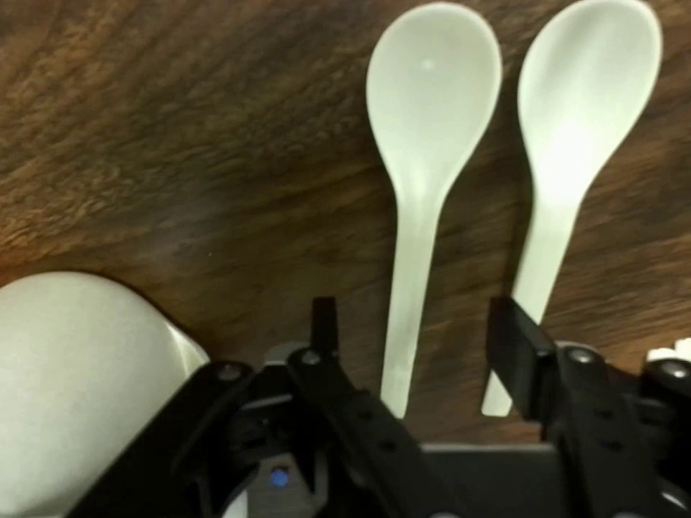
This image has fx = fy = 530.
1. Tell me how far into the scene point 378,363 sits, measured from the camera. In cm, please.
Depth: 20.2 centimeters.
2. What is the true 3D distance from point 378,363 to the off-white mug at 22,382, in cm?
11.9 centimeters or so.
3. The off-white mug at 22,382 is how far from the camera, in cm?
Estimated at 12.9 centimeters.
4. Where along the depth axis is point 457,326, counting from the camera, in cm?
Close to 19.5 centimeters.
5. distance from camera to point 457,339, in cm?
The camera is 19.7 centimeters from point 457,339.
6. Report the depth value at point 444,203. In cm, please.
Roughly 17.4 centimeters.
